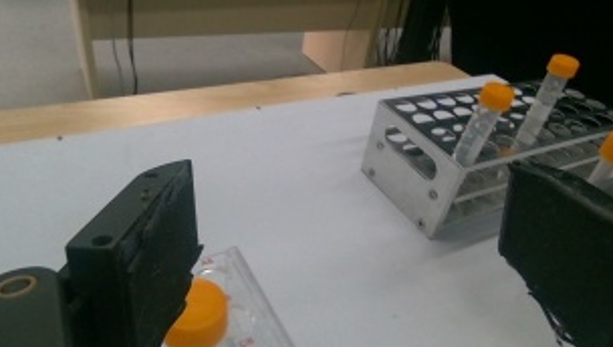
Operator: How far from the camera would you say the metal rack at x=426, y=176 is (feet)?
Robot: 1.1ft.
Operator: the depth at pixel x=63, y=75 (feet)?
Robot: 6.2ft.
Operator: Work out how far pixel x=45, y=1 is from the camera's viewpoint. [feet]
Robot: 8.6ft.
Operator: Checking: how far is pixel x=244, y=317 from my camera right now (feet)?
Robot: 0.6ft.
